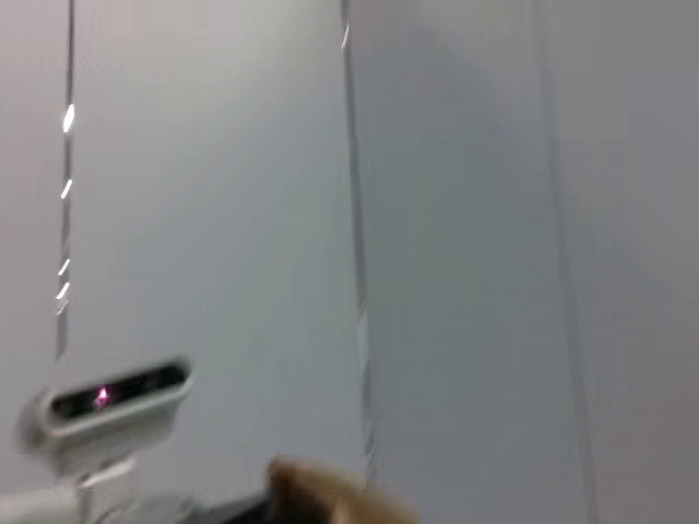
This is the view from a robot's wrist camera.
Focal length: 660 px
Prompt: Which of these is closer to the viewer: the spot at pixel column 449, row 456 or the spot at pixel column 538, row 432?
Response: the spot at pixel column 538, row 432

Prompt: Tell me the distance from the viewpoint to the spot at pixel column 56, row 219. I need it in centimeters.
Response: 82.6 cm

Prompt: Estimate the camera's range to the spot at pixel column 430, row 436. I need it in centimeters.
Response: 80.6 cm

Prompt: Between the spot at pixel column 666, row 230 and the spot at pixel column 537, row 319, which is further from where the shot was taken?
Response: the spot at pixel column 537, row 319

